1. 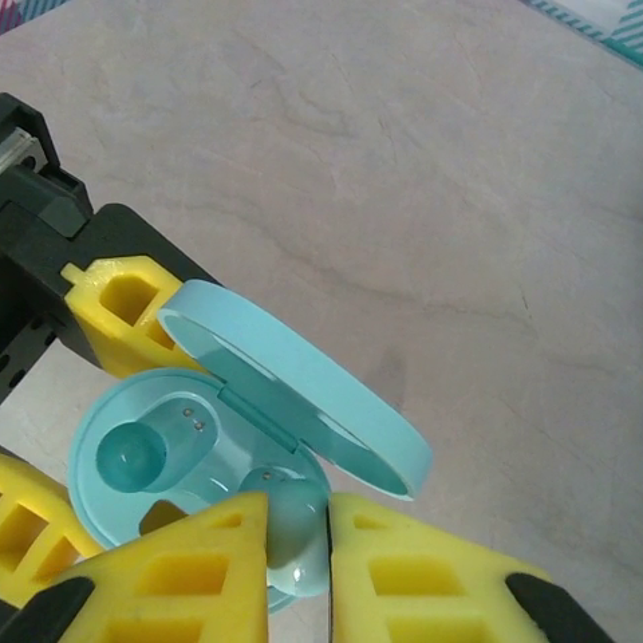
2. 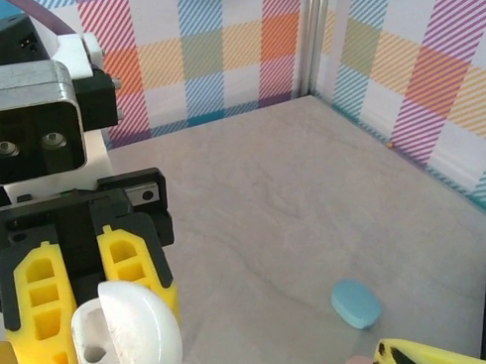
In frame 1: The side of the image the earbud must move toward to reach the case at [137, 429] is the left.
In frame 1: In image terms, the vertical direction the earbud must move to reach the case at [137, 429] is up.
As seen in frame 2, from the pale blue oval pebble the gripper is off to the left.
